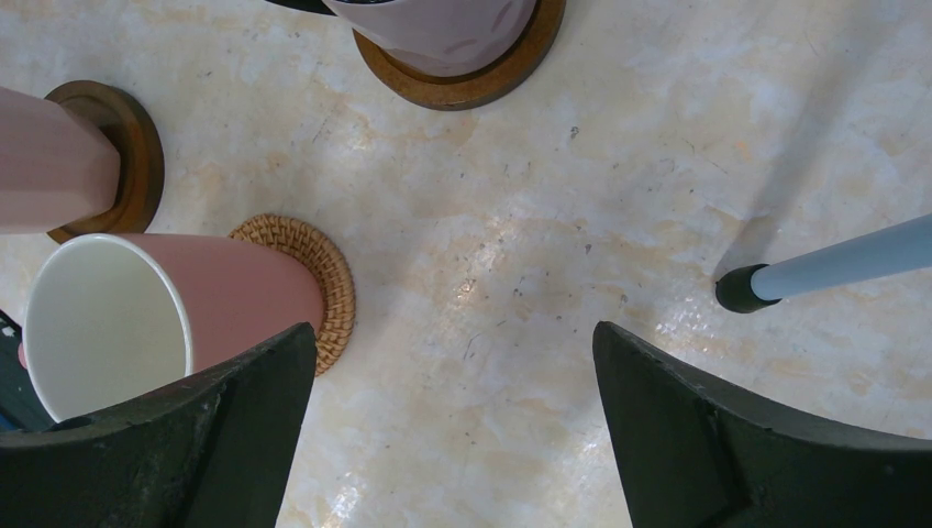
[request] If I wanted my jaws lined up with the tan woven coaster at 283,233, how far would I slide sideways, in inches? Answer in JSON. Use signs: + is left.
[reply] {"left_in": 4.0}
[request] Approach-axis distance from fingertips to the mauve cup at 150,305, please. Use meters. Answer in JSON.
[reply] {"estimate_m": 0.046}
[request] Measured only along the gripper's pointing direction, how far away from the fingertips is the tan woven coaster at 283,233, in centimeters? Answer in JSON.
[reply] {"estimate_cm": 11.0}
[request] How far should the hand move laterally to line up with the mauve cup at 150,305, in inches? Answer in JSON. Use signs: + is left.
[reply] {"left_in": 5.6}
